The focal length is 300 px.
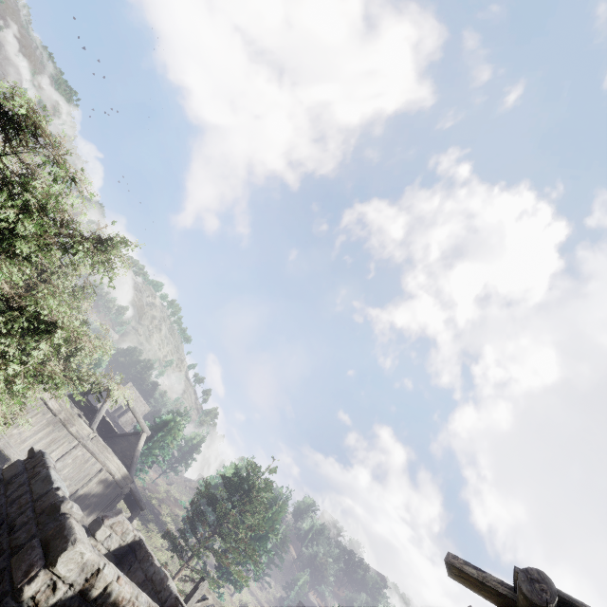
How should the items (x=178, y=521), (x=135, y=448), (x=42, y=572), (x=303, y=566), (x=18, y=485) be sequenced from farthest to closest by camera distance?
(x=303, y=566) → (x=178, y=521) → (x=135, y=448) → (x=18, y=485) → (x=42, y=572)

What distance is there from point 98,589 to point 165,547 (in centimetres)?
3672

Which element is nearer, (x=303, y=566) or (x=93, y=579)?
(x=93, y=579)

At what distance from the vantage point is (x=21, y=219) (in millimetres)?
4336

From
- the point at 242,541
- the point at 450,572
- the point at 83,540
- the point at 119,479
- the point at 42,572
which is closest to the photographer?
the point at 450,572

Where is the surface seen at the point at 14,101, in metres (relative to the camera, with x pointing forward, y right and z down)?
(3.46, -3.29, -2.30)

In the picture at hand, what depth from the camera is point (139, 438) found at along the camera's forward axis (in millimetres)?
24766

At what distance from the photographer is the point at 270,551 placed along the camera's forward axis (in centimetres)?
2817

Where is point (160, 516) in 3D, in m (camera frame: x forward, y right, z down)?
(40.66, -19.12, 28.52)

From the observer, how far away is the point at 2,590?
448cm

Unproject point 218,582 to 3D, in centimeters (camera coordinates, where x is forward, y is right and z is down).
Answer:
(1833, -513, 1687)

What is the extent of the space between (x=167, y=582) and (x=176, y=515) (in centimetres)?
4862

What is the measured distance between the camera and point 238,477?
2216 centimetres

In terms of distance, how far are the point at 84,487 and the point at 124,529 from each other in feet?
38.3

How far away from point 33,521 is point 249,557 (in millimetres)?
19070

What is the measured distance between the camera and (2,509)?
6.07 meters

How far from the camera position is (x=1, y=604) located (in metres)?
4.29

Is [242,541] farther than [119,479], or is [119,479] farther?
[119,479]

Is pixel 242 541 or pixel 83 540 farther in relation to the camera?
pixel 242 541

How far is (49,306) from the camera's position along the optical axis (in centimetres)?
512

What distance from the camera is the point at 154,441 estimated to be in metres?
31.9

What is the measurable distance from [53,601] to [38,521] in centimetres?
139

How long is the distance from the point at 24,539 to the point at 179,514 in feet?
186
